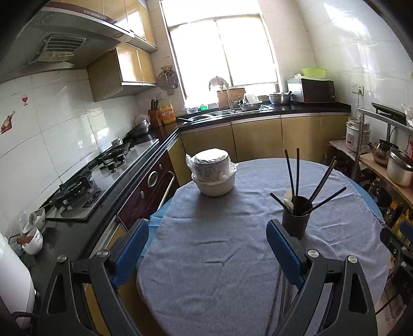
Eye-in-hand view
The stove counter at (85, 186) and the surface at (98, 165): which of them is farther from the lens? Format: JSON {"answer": "surface at (98, 165)"}
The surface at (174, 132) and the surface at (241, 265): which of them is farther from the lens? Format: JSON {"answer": "surface at (174, 132)"}
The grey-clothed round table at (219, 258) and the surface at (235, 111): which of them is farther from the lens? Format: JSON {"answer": "surface at (235, 111)"}
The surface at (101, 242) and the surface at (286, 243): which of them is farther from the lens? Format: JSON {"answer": "surface at (101, 242)"}
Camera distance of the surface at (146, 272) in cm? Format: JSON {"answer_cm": 37.8}
